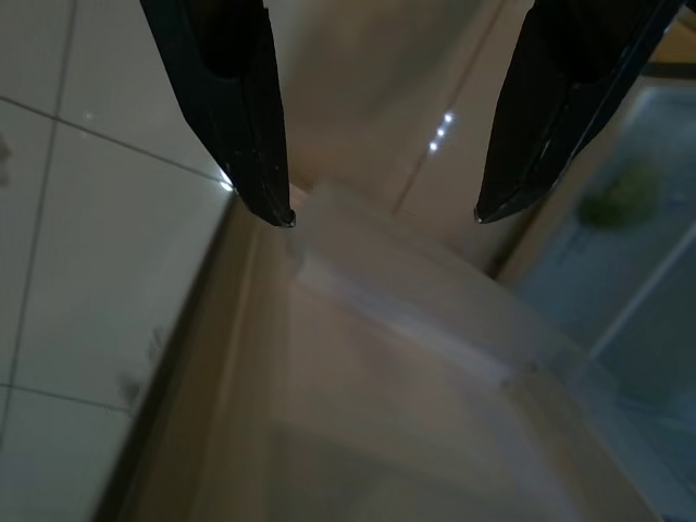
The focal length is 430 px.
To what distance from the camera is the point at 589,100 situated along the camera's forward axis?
7.0 centimetres

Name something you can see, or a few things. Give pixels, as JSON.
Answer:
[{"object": "clear door bin", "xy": [435, 315]}]

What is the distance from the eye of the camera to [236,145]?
0.077 m

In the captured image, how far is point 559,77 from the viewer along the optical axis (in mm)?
72

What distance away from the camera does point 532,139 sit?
81mm

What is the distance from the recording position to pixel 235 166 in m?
0.081

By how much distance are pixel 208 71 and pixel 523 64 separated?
0.203 ft

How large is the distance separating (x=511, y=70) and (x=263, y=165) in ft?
0.193

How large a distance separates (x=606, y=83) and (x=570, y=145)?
0.50 inches

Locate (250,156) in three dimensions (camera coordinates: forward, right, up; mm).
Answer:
(79, -18, 21)

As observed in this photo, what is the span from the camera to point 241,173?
0.083 metres

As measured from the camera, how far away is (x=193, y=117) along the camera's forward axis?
7.2cm

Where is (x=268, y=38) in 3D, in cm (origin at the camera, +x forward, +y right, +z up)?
(8.0, -1.5, 4.3)

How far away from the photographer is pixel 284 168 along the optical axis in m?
0.102

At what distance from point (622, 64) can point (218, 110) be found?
0.208ft
